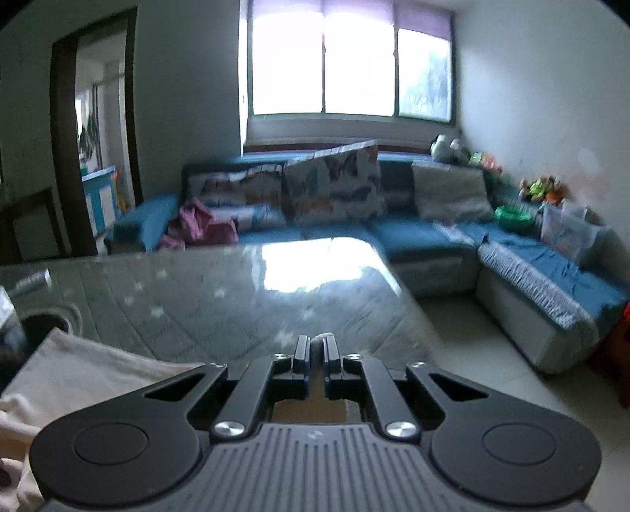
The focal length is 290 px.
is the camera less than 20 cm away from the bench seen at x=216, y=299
No.

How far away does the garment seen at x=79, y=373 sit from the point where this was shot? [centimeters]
25

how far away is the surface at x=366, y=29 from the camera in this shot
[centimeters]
203

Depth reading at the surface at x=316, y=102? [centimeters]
237

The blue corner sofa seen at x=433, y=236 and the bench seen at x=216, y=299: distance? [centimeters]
139

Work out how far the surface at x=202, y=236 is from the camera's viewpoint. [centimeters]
138

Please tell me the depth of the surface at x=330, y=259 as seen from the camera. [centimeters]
52

